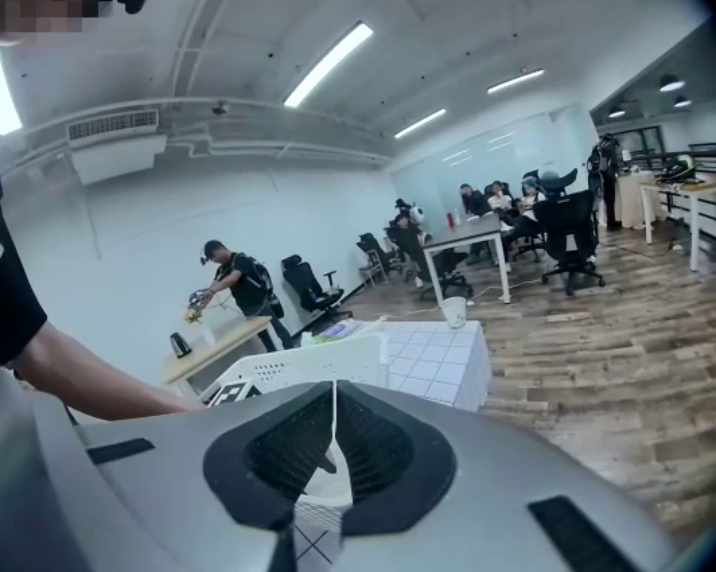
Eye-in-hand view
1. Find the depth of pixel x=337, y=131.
390.7 centimeters
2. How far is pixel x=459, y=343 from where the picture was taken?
54.3 centimeters
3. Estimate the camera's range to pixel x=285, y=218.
302.2 centimeters
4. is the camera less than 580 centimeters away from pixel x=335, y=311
yes
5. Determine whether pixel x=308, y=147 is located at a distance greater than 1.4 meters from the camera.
yes
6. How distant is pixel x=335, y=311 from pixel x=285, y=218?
171.5 centimeters
